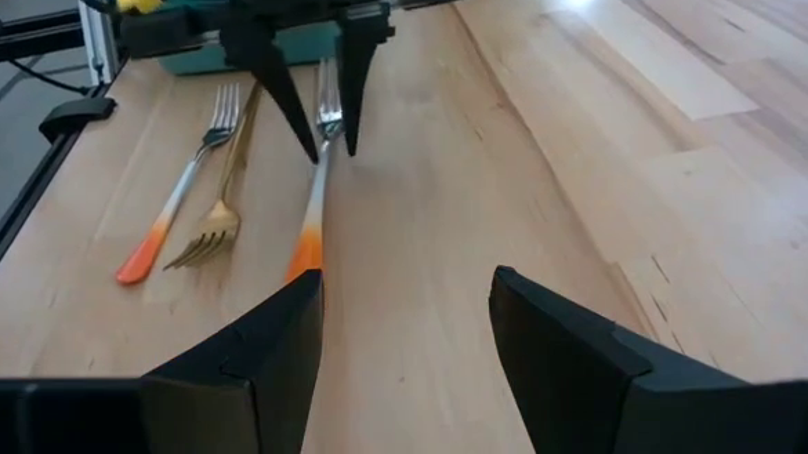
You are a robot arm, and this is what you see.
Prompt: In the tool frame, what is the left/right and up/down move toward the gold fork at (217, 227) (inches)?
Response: left by 3.9 inches / down by 1.8 inches

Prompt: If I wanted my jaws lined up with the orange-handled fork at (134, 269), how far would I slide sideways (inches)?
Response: left by 5.5 inches

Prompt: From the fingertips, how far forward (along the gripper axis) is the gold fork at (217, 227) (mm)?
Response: 143 millimetres

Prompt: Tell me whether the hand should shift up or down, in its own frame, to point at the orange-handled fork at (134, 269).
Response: down

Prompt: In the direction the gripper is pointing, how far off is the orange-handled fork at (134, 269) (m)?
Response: 0.121 metres

